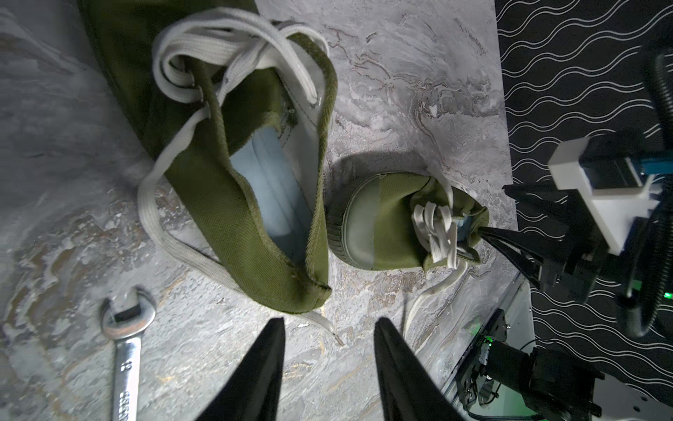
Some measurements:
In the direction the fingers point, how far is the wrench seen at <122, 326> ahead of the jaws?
3.5 centimeters.
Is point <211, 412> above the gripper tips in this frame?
No.
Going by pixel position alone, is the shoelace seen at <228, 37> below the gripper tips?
No.
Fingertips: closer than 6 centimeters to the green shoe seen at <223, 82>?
No.
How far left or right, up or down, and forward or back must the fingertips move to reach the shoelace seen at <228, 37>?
5.0 centimeters left, 10.2 centimeters up, 7.3 centimeters forward.
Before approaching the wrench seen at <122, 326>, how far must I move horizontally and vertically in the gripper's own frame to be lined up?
12.9 centimeters left, 4.4 centimeters down.
